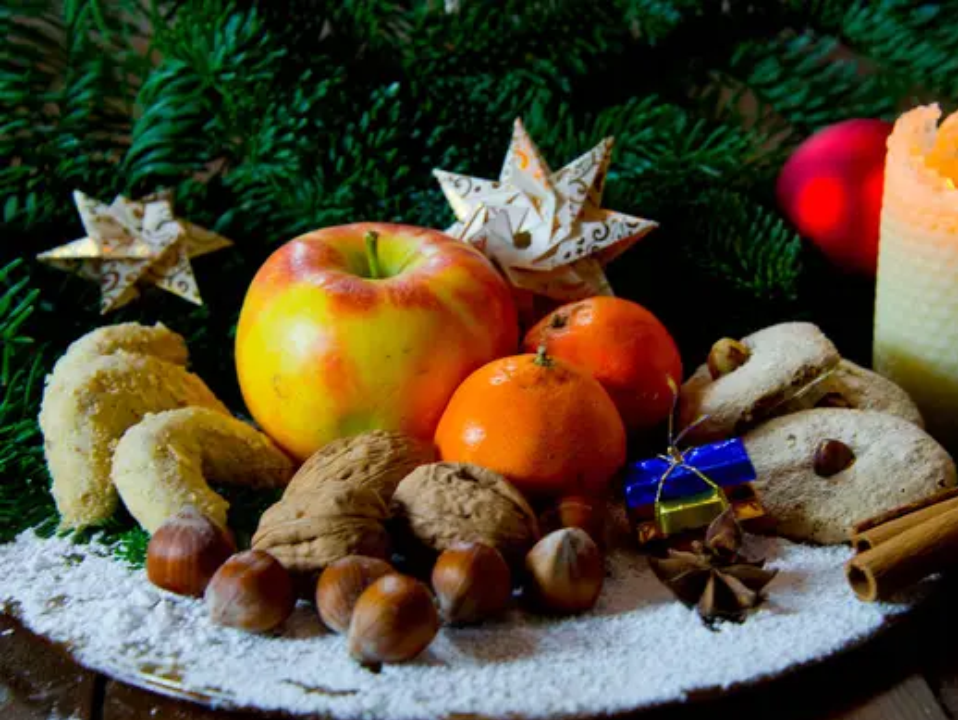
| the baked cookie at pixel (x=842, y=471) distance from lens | 19.6 inches |
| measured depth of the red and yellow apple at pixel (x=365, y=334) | 20.4 inches |
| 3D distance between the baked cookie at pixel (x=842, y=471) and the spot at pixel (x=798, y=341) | 1.9 inches |
